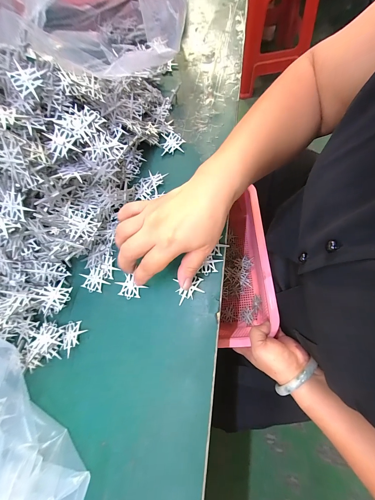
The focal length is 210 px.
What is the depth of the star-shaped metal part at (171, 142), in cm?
31.6
